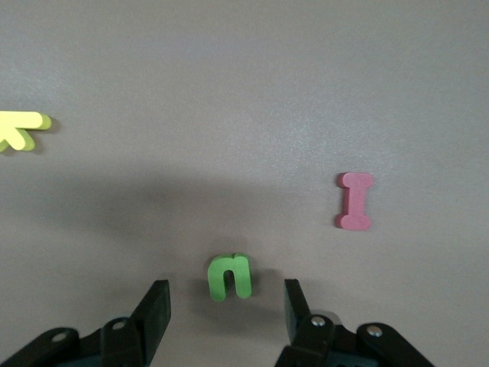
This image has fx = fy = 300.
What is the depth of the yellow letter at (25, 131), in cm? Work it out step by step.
Actual span: about 2.1 cm
Endpoints: (25, 112), (25, 151)
Span in the image = 151 - 112 = 39 px
Depth = focal length * actual span / span in the image = 300 * 2.1 / 39 = 16.2 cm
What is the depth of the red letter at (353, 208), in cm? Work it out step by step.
Actual span: about 3.1 cm
Endpoints: (352, 229), (355, 172)
Span in the image = sqrt((355 - 352)^2 + (229 - 172)^2) = 57 px
Depth = focal length * actual span / span in the image = 300 * 3.1 / 57 = 16.3 cm
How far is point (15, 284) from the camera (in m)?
0.168
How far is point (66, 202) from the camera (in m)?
0.166
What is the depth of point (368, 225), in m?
0.161
